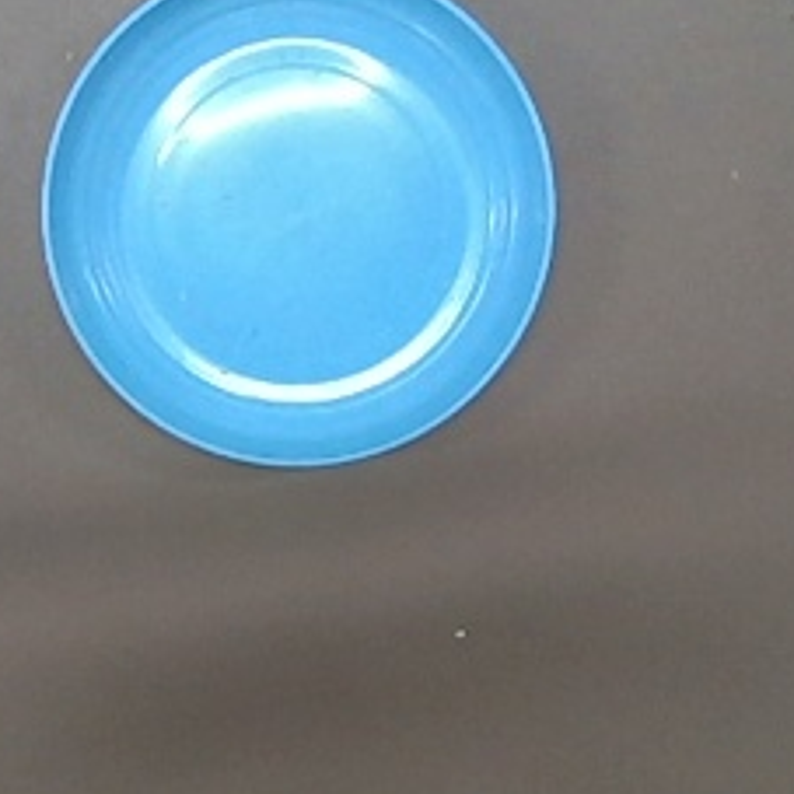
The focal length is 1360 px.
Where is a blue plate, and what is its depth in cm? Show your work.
Position in the image: (302, 180)
Edge pixels: (43, 209), (554, 209)
Size in pixels = 554 - 43 = 511 px
Physical size: about 20.0 cm
Depth = focal length * physical size / size in pixels = 1360 * 20.0 / 511 = 53.2 cm
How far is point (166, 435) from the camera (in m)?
0.563
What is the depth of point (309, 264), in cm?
54.6
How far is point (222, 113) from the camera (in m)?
0.537
